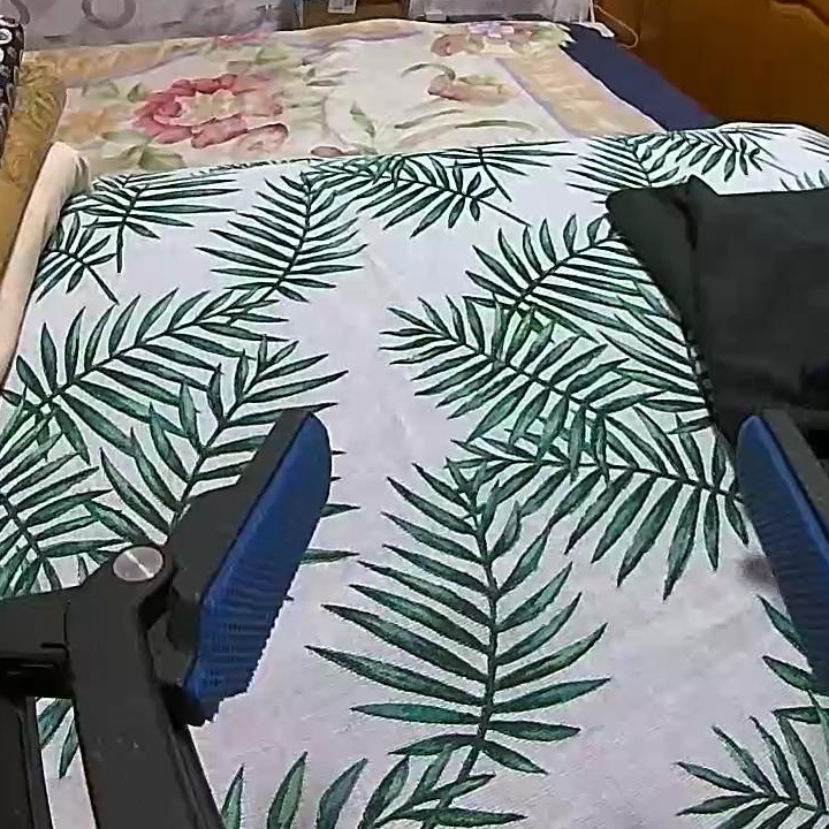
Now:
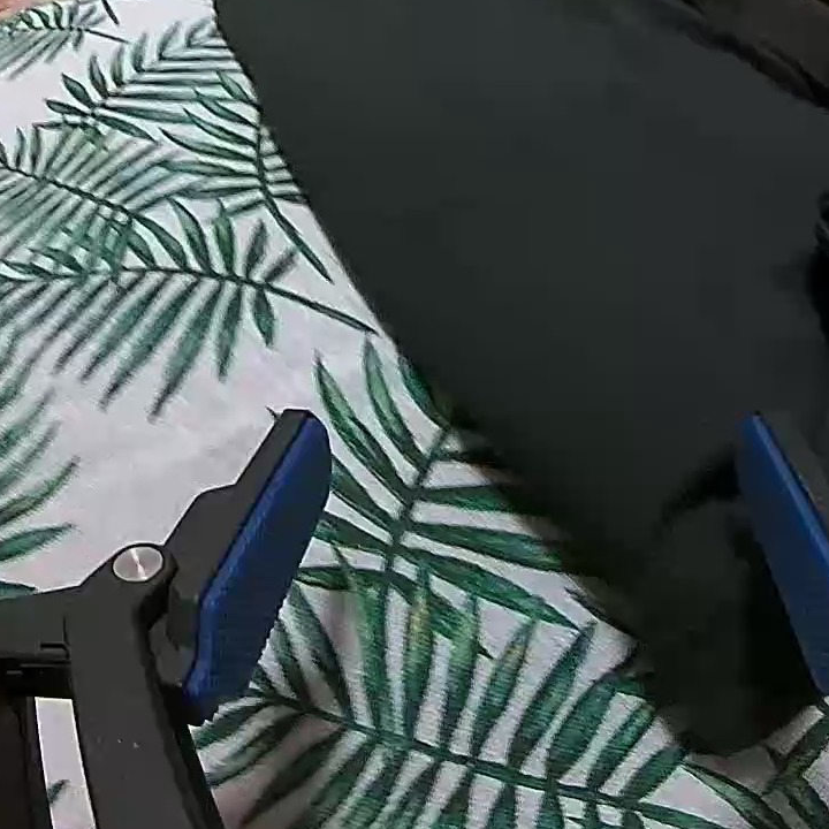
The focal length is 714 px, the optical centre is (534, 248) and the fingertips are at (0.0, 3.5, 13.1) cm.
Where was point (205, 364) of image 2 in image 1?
[699, 556]
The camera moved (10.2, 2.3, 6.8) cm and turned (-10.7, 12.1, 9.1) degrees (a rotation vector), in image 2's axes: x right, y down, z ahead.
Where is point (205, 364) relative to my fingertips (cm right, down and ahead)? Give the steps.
In image 1: (699, 556)
Lens distortion: too large to triangulate
Estimated depth ≈ 16.5 cm
Right of the camera ≈ -8.3 cm
Down from the camera ≈ 2.9 cm
From the fingertips = (right, down, depth) - fingertips = (-8.3, 2.9, 16.5) - (0.0, 3.5, 13.1) = (-8.3, -0.6, 3.4) cm
Between the fingers? no
